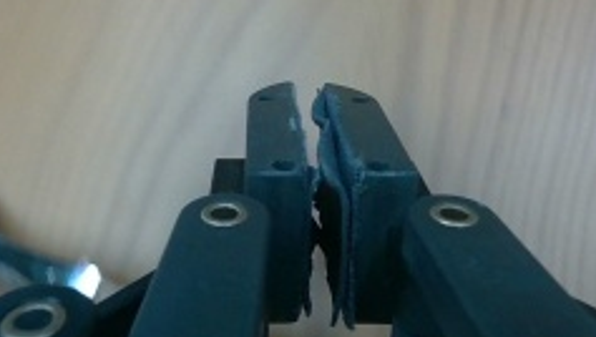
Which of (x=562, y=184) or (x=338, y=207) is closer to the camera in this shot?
(x=338, y=207)

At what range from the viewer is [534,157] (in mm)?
118

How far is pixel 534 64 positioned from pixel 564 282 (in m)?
0.05

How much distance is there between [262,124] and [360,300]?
0.03 metres

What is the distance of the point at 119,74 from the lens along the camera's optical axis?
14.6 cm

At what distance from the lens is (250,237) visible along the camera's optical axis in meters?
0.07

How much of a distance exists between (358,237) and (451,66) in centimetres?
6.3

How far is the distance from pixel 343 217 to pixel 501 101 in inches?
2.32

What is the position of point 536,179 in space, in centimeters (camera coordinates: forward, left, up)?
(11.7, -5.0, -0.2)

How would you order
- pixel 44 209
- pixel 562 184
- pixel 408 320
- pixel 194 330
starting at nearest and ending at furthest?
pixel 194 330 < pixel 408 320 < pixel 562 184 < pixel 44 209

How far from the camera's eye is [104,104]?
14.4 cm

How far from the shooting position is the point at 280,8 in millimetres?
143

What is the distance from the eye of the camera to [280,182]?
8.1cm

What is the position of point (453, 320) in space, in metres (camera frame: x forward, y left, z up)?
(0.063, -0.017, -0.017)

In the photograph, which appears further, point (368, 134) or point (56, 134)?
point (56, 134)

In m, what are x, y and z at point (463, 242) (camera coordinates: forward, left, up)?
(0.071, -0.021, -0.009)

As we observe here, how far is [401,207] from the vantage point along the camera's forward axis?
0.268ft

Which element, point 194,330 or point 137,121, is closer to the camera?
point 194,330

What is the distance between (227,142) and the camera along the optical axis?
13.4cm

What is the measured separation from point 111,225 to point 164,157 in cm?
2.1

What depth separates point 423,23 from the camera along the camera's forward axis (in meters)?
0.13

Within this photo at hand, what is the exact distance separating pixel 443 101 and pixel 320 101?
36mm

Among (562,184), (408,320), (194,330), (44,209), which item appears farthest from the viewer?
(44,209)
